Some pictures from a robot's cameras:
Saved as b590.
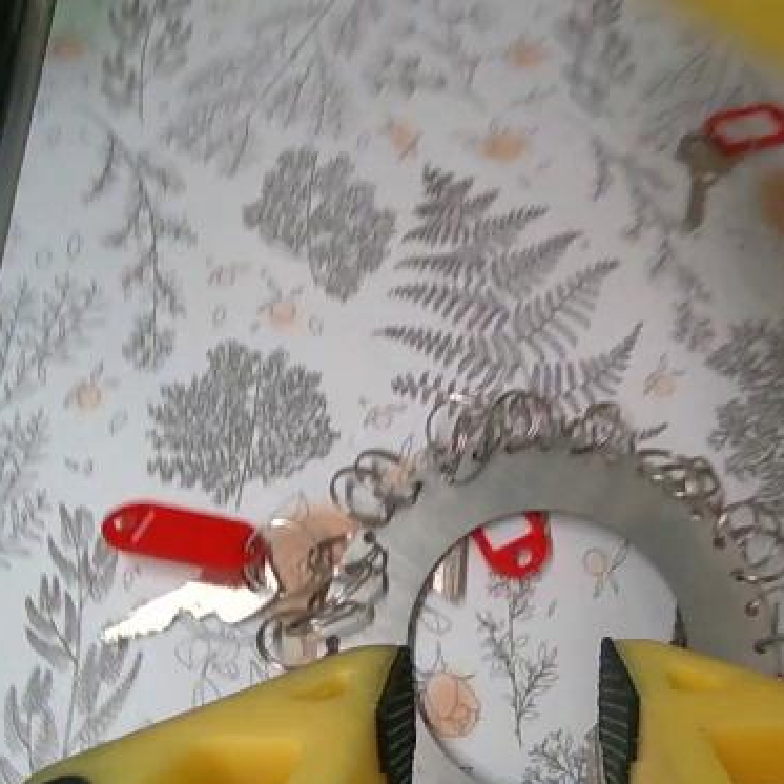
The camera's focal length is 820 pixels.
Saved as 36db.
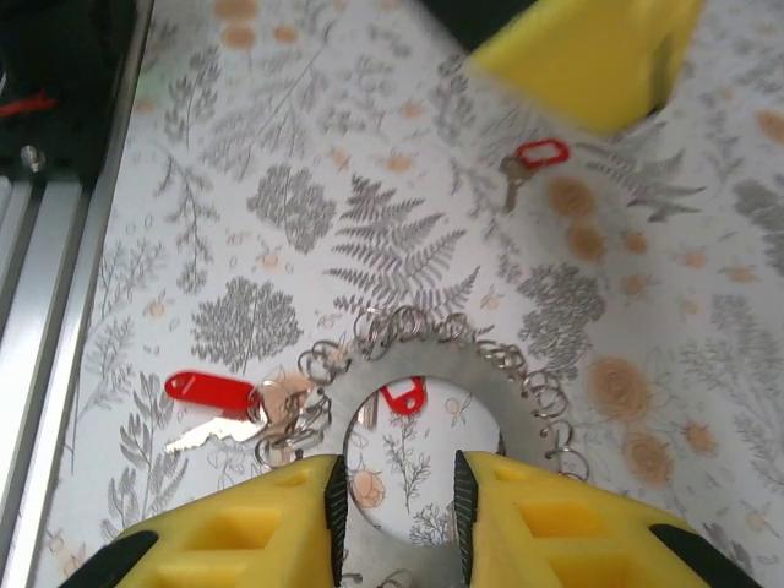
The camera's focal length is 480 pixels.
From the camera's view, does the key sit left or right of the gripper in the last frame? right
